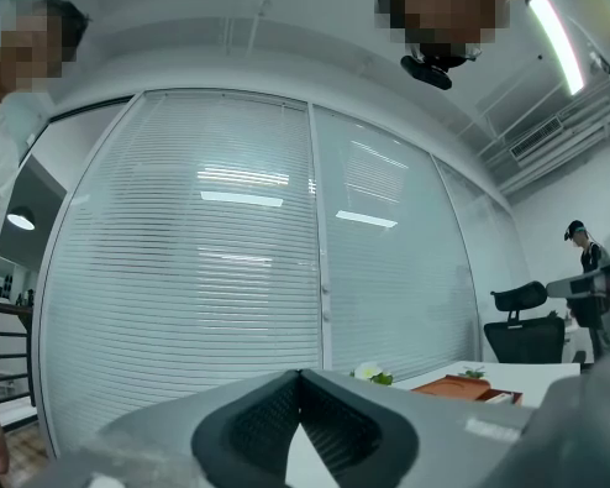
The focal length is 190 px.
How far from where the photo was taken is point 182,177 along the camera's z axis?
25.77 inches

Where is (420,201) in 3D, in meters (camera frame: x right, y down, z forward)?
(0.690, -0.265, 1.039)

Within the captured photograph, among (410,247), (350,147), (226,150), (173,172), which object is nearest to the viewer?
(173,172)

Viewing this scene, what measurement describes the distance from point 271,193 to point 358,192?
0.420m

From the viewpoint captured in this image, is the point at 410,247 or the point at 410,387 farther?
the point at 410,247

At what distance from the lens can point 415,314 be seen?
73.4 cm

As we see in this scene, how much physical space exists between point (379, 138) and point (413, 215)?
0.592m

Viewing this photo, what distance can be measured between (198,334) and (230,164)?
26.36 inches

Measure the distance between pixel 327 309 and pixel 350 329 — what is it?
115 mm

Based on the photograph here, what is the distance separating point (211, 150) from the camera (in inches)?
29.38

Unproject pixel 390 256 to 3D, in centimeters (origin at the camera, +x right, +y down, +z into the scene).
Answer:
(38.3, 4.8, 79.9)

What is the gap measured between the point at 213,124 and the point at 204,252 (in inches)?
27.51

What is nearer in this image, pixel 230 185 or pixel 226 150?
pixel 230 185

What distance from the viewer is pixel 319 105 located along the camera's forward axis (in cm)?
109.7

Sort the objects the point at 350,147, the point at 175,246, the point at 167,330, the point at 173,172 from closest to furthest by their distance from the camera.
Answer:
the point at 167,330, the point at 175,246, the point at 173,172, the point at 350,147

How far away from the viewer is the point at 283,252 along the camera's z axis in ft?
2.152

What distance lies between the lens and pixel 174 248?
54.3 centimetres

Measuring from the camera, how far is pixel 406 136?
1342 mm

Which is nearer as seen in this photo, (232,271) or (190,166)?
(232,271)

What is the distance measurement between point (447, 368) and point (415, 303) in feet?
1.312

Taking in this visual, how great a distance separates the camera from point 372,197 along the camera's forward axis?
0.902 m

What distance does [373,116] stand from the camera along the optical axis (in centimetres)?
130.0

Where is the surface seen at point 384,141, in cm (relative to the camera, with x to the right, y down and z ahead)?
(54.3, -70.6, 117.9)
